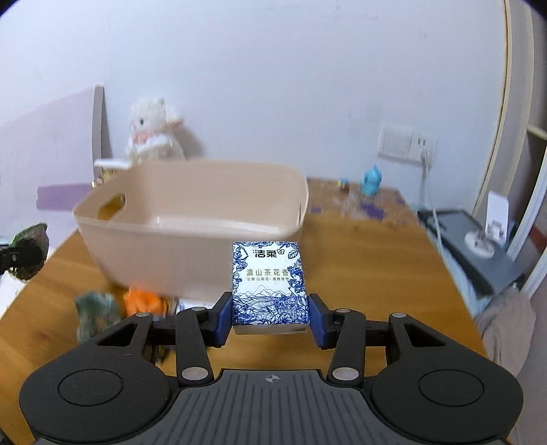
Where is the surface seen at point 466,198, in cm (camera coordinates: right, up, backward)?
(61.8, 13.6, -63.7)

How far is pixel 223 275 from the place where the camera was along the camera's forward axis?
25.7 cm

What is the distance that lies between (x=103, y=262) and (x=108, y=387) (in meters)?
0.297

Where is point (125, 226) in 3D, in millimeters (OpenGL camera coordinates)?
(-151, 15, -231)

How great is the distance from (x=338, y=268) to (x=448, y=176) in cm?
53.5

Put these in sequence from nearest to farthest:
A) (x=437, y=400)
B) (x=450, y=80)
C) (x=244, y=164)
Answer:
(x=437, y=400) → (x=244, y=164) → (x=450, y=80)

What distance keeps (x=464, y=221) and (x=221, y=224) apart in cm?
65.4

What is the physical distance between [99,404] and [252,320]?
0.309 feet

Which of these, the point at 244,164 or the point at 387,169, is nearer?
the point at 244,164

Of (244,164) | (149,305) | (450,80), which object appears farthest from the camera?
(450,80)

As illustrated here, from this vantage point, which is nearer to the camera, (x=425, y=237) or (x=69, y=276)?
(x=69, y=276)

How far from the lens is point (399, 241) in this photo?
0.442m

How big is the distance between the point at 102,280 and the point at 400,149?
719 millimetres

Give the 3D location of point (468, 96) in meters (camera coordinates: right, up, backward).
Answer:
(0.534, 0.396, -0.459)

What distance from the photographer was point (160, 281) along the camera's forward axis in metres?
0.277

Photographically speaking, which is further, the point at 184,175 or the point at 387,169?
the point at 387,169

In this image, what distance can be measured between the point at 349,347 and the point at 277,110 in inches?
24.11

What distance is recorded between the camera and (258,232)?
435 mm

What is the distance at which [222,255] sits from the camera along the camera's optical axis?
0.237m

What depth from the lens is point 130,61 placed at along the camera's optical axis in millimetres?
489

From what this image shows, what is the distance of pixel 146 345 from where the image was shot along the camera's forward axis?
0.233ft

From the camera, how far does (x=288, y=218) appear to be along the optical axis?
1.362ft

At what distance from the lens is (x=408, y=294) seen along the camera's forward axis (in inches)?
13.10
